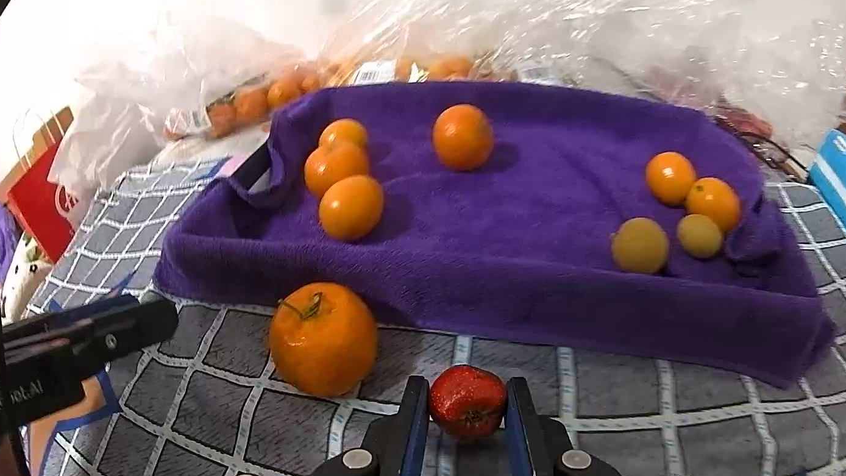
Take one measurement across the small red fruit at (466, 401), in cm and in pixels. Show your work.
Physical size ≈ 2.2 cm
Edge pixels: (455, 436), (478, 368)
Size in the image = √((478 - 455)² + (436 - 368)²) = 72 px
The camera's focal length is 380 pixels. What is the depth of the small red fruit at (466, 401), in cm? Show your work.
Distance = focal length · physical size / size in the image = 380 · 2.2 / 72 = 11.6 cm
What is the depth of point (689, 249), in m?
0.17
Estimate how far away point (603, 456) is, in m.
0.12
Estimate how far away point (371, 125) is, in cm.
27.7
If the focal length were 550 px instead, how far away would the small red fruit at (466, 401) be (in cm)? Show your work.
Distance = focal length · physical size / size in the image = 550 · 2.2 / 72 = 16.8 cm
